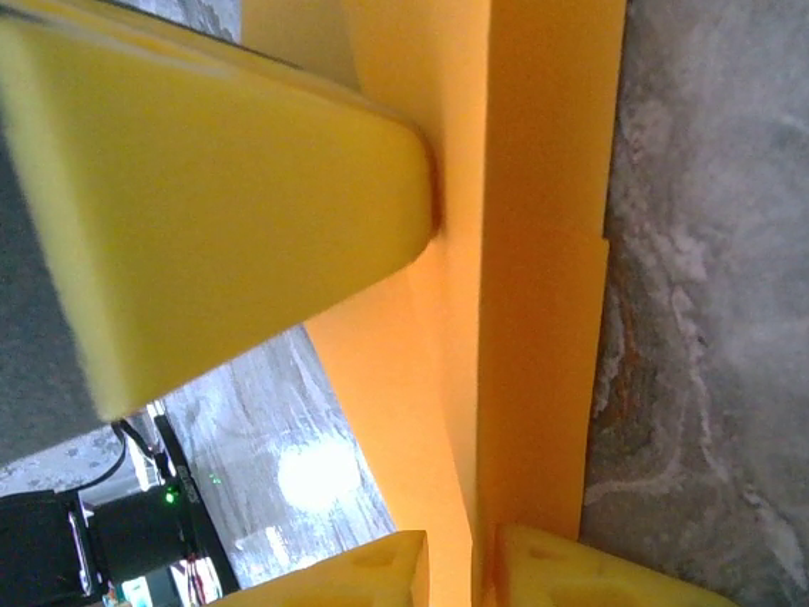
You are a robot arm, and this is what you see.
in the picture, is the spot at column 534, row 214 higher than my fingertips Yes
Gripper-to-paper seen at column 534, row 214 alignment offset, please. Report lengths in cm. Right by 0.8 cm, then up by 5.7 cm
